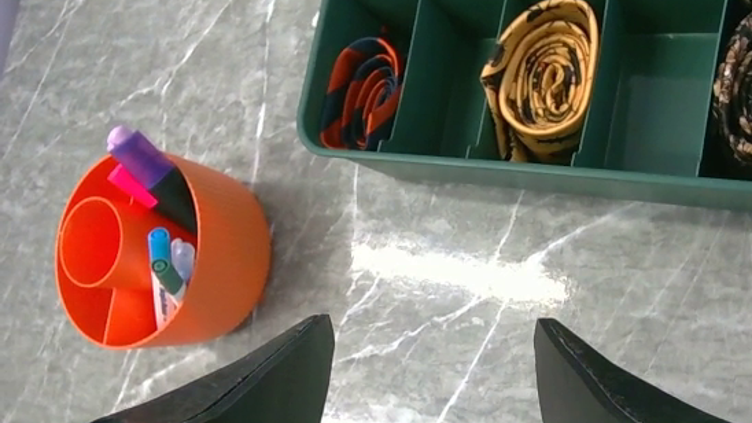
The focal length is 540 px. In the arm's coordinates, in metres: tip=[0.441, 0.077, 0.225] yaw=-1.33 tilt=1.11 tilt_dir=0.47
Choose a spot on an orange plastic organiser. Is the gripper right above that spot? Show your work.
Orange plastic organiser: pixel (102, 261)
Going straight down, the gripper lands at: (587, 346)
Gap right in the picture ≈ -0.326 m
Gap up in the picture ≈ 0.063 m
Picture right, in the arm's axes = (cos(yaw), sin(yaw)) = (cos(-1.33), sin(-1.33)) = (0.238, -0.971)
Picture up, in the arm's axes = (-sin(yaw), cos(yaw)) = (0.971, 0.238)
Move = gap right * picture right + gap up * picture up = -0.326 * (0.238, -0.971) + 0.063 * (0.971, 0.238) = (-0.016, 0.332) m
Target = tip + move = (0.441, 0.077) + (-0.016, 0.332) = (0.425, 0.409) m
Distance to move = sqrt((-0.016)^2 + 0.332^2) = 0.332 m
Lined up (within 0.02 m)? 0.332 >= 0.02, so no
